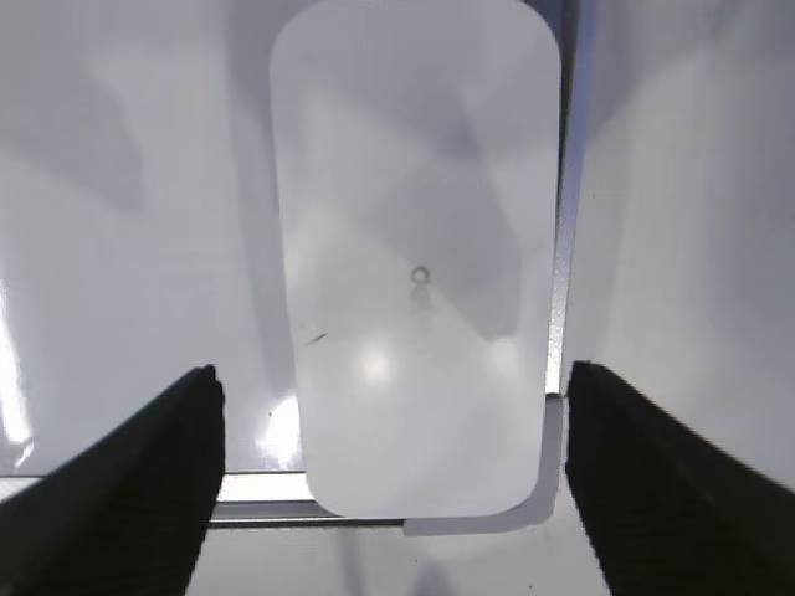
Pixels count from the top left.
If I want the fingers aimed exactly at the eraser, how do I shift them without going forward, in mm? Answer: 6 to the right, then 21 up
Advance the TCP 60 mm along its approach direction: would it remain short of the eraser? Answer: nope
